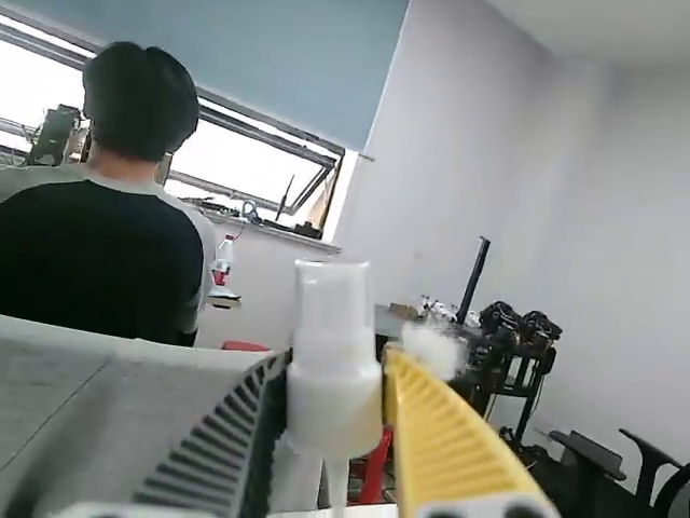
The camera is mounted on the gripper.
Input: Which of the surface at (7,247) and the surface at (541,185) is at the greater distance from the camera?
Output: It would be the surface at (541,185).
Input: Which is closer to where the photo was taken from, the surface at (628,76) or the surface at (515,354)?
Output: It's the surface at (515,354).
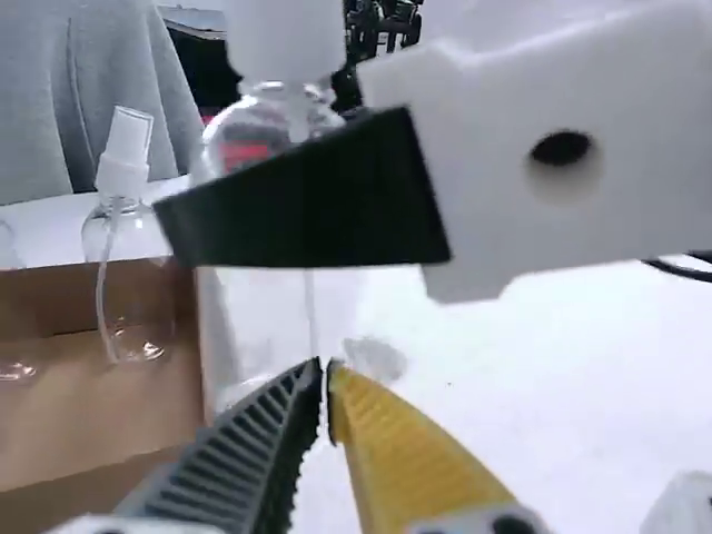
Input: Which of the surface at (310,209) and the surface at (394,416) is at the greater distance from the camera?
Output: It would be the surface at (394,416).
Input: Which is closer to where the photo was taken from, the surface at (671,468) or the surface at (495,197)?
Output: It's the surface at (495,197).
